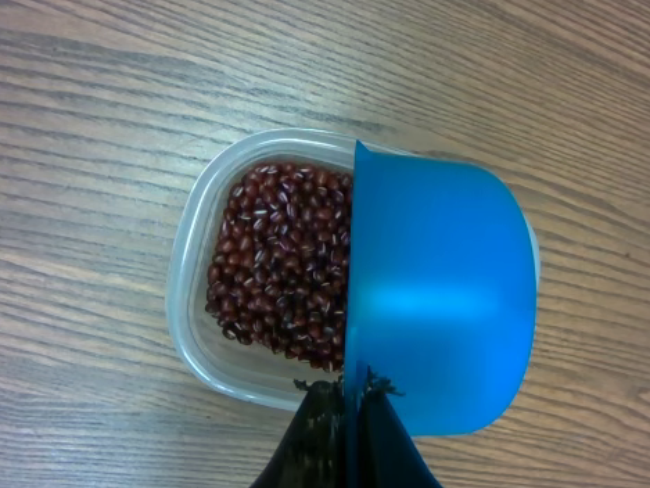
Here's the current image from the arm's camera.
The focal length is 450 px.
Depth reading at the point at (168,456)? Tell me briefly.
26.6 centimetres from the camera.
How much distance separates the camera from the point at (252,221)? Tell me briefly.
Depth: 20.4 centimetres.
Depth estimate for the point at (211,273), please. Tell me briefly.
Maybe 20.7 centimetres.
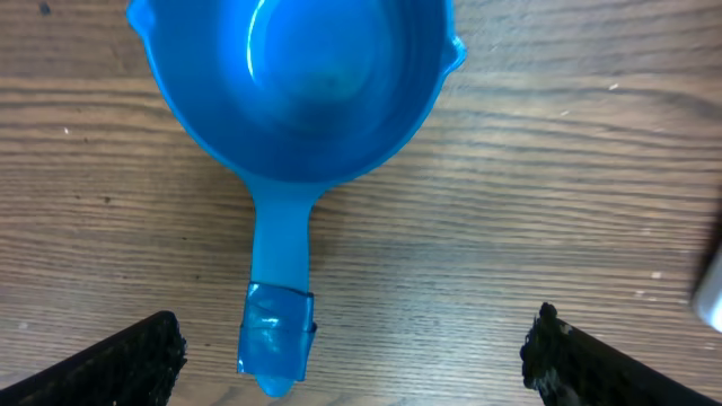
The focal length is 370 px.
Depth reading at the point at (613,108)? Tell me briefly.
14.3 centimetres from the camera.
How much distance separates the camera from the point at (694,118)? Tell me briefly.
Depth: 14.2 centimetres.
Depth estimate for the point at (125,266), please. Tell me briefly.
Maybe 18.3 centimetres.
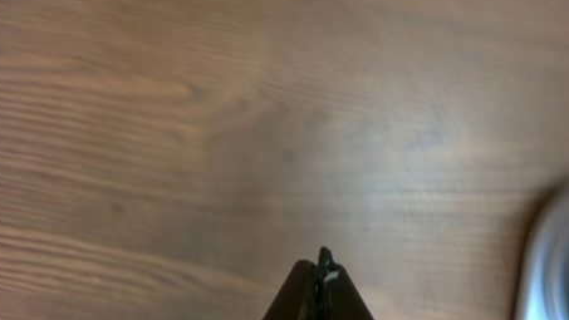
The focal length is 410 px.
Depth reading at the point at (94,261)? Tell me briefly.
29.8 centimetres from the camera.
How much distance separates the camera from the point at (62,97)? Tell me briefly.
Depth: 30.9 centimetres.
Depth estimate for the point at (524,242), please. Tell me briefly.
Maybe 27.8 centimetres.
